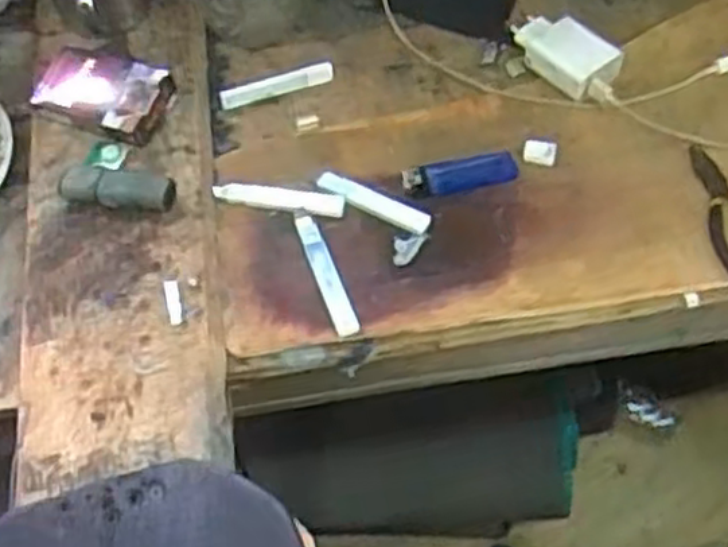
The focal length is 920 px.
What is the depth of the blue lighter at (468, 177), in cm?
66.1
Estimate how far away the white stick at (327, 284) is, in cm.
61.1
